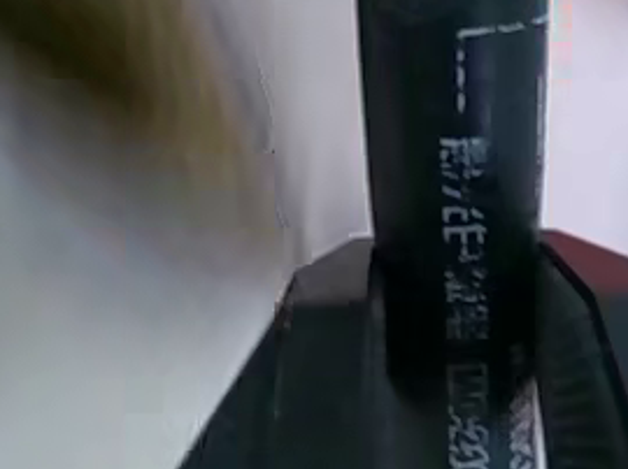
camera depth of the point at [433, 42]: 77 millimeters
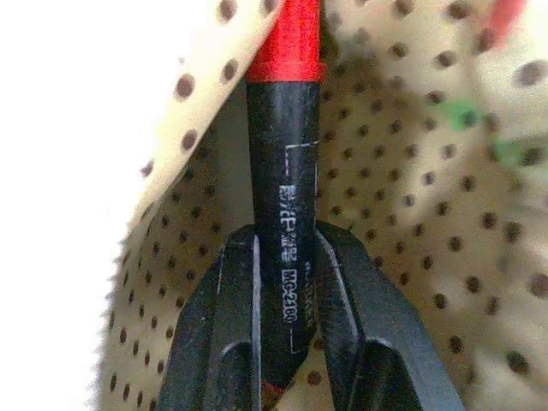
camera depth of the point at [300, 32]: 72 millimeters
